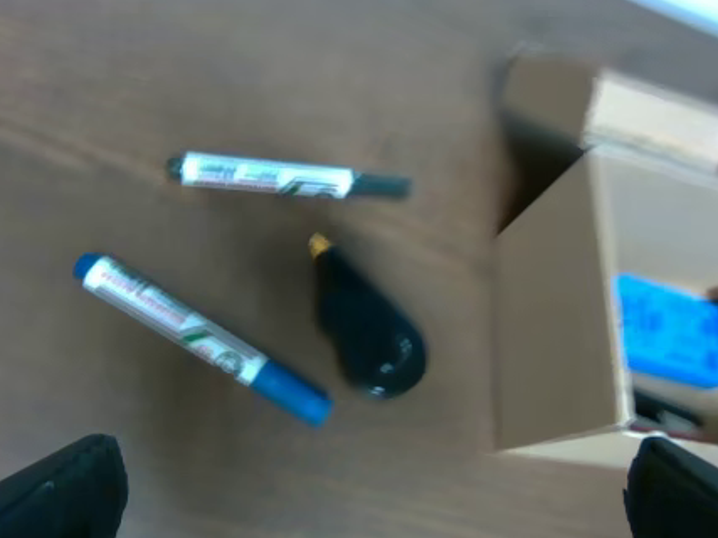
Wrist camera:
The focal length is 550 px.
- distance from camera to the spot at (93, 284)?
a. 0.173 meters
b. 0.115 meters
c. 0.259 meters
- c
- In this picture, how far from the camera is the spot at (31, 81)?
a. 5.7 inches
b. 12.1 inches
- b
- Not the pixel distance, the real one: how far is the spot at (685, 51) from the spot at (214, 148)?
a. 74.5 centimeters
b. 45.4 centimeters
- b
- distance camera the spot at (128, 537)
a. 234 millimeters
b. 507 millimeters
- a
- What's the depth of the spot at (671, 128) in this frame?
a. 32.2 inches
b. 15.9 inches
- b
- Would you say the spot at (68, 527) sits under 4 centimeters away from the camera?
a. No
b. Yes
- a
